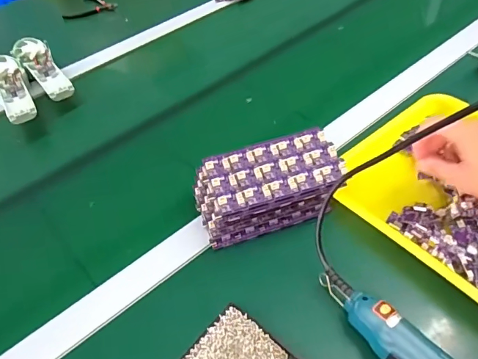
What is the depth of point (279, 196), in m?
0.448
